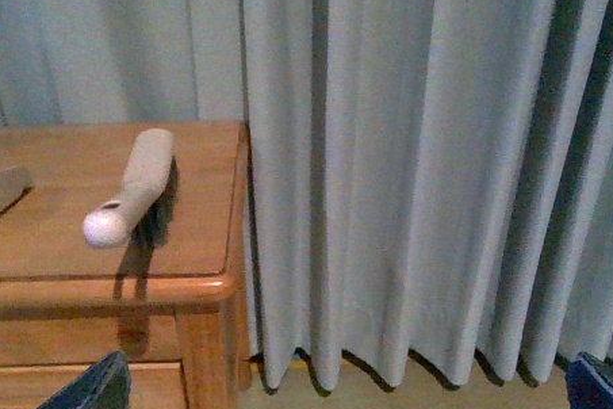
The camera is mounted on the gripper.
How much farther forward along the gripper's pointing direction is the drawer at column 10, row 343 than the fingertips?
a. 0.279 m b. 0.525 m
a

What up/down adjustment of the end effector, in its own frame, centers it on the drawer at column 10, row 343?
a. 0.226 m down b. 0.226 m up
a

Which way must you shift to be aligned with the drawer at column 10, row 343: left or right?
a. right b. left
b

